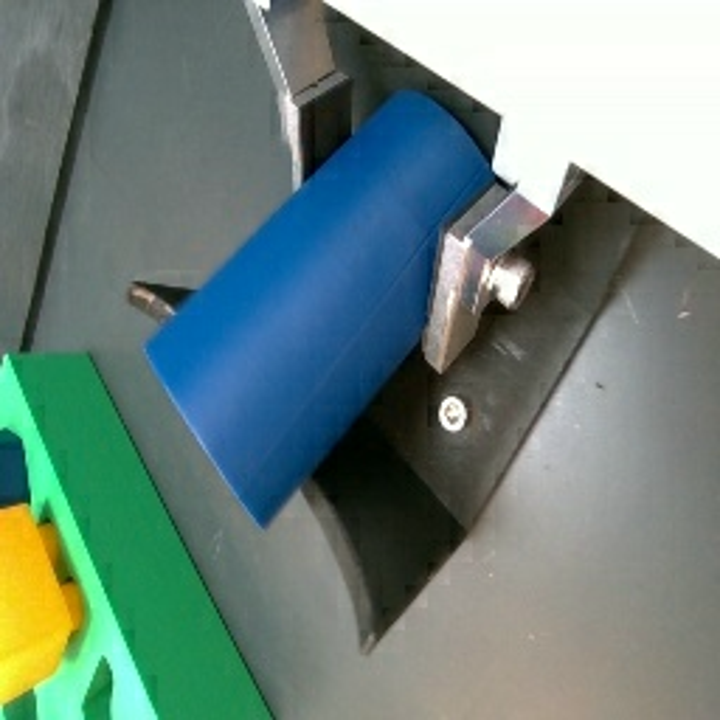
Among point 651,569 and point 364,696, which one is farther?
point 364,696

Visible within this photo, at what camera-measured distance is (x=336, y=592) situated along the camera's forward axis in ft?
0.659

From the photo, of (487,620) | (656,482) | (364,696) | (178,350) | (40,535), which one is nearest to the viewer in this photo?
(178,350)

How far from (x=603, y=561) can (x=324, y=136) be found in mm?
140

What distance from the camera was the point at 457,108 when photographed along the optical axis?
143mm

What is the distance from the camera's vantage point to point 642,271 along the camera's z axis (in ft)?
0.448

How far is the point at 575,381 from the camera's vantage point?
0.483ft

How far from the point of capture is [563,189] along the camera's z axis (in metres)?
0.100

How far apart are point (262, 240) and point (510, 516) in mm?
112

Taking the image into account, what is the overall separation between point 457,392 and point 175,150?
198 mm

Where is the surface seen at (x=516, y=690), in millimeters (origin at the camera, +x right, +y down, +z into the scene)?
(60, 89, 159)

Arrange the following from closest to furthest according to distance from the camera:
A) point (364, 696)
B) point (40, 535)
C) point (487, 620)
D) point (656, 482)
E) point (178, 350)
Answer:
point (178, 350)
point (656, 482)
point (487, 620)
point (364, 696)
point (40, 535)

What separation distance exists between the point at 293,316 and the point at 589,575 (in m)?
0.117

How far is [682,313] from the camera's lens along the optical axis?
0.131m

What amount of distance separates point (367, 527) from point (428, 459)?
4.7 centimetres

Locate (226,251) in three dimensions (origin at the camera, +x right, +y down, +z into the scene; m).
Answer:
(-0.067, -0.045, 0.235)

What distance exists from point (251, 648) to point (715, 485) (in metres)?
0.207

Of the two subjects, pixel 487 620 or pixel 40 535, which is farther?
pixel 40 535

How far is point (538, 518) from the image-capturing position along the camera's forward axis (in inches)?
6.06

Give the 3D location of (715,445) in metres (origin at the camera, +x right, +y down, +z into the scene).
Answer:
(0.107, 0.018, 0.128)

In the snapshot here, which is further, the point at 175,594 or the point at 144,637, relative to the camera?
the point at 175,594

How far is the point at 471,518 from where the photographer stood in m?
0.160

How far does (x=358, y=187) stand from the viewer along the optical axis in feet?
0.405
